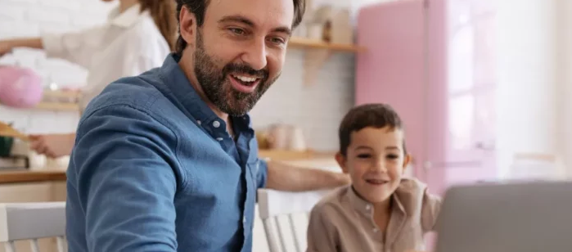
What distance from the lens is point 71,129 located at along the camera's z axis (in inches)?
109

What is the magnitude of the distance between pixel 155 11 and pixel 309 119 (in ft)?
6.86

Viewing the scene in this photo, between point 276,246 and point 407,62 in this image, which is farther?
point 407,62

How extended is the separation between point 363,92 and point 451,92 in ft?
2.09

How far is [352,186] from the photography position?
4.43 feet

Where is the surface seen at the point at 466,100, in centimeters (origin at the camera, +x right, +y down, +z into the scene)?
(108, -15, 364)

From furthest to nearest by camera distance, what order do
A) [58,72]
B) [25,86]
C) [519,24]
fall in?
[519,24] > [58,72] > [25,86]

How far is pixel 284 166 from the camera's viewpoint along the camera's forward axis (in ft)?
4.68

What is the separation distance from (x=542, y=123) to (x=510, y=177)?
1193 millimetres

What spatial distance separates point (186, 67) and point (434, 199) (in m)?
0.62

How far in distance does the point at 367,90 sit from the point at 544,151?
1963mm

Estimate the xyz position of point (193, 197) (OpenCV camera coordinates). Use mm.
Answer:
(-143, 110, 936)

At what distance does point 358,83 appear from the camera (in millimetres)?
4041

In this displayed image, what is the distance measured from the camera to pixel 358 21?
4.01 metres

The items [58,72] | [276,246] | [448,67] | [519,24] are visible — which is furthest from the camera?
[519,24]

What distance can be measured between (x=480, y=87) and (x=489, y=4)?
20.7 inches

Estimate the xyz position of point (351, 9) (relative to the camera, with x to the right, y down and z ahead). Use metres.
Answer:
(0.44, -0.78, 4.07)

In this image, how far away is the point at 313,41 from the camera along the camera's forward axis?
12.1ft

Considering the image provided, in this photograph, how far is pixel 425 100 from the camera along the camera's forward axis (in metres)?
3.62

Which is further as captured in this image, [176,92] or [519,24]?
[519,24]

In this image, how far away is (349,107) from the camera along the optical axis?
4.12 metres

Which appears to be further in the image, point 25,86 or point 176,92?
point 25,86

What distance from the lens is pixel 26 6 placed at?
2.67m
